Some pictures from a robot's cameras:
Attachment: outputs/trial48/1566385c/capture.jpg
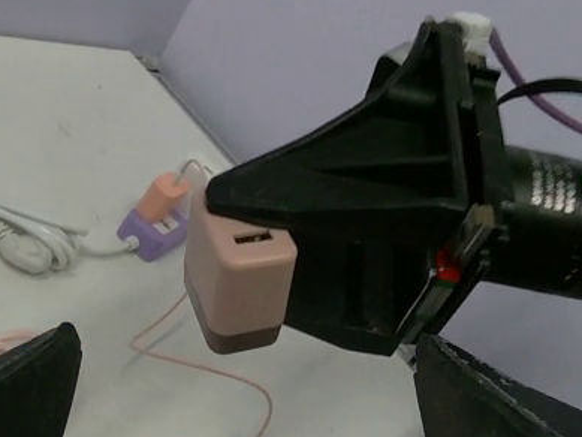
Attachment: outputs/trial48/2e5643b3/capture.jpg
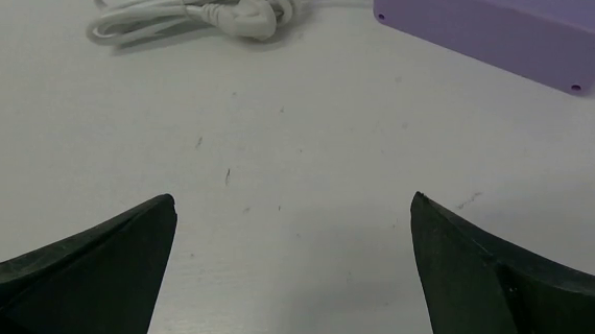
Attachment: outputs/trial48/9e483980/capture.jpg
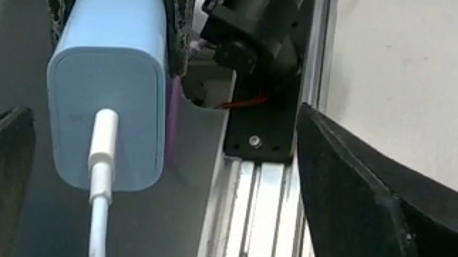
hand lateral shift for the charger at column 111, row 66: 1.1 cm left.
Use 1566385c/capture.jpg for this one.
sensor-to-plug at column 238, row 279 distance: 17.8 cm.
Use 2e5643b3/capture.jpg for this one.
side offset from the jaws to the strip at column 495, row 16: 12.6 cm right.
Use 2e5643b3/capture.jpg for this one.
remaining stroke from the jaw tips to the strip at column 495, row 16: 15.5 cm.
